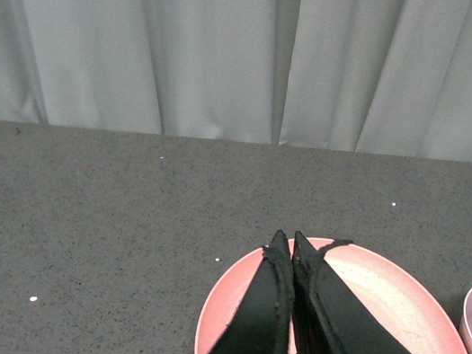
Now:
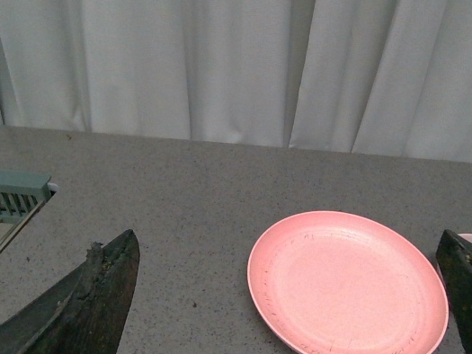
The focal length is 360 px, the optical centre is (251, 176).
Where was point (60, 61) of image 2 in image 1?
[0, 39]
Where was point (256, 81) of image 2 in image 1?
[236, 64]
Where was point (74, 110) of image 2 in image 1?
[25, 98]
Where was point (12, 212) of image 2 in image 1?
out of view
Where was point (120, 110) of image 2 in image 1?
[77, 100]
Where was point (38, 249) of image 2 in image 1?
out of view
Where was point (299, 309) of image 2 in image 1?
out of view
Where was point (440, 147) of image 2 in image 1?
[465, 147]
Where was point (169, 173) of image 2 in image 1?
[127, 179]
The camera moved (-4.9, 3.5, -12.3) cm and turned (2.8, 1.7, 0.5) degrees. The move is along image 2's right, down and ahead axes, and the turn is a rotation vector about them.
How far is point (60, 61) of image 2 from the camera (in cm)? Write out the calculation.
Same point in image 1: (0, 39)
Lens distortion: small
Without the rotation = (0, 39) rotated by (-2.8, -1.7, -0.5) degrees = (-13, 58)
Parallax in x = -13 - 60 = -73 px
Pixels from centre = -13 - 251 = -264 px
Depth = (focal length * move right - pixels from centre * move ahead) / parallax = (360 * (-4.9) - (-264) * (-12.3)) / (-73) = (-1764 - 3247.2) / (-73) = -5011.2 / (-73) = 68.6 cm
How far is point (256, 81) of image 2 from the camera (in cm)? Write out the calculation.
Same point in image 1: (236, 64)
Lens distortion: small
Without the rotation = (236, 64) rotated by (-2.8, -1.7, -0.5) degrees = (225, 83)
Parallax in x = 225 - 256 = -31 px
Pixels from centre = 225 - 251 = -26 px
Depth = (focal length * move right - pixels from centre * move ahead) / parallax = (360 * (-4.9) - (-26) * (-12.3)) / (-31) = (-1764 - 319.8) / (-31) = -2083.8 / (-31) = 67.2 cm
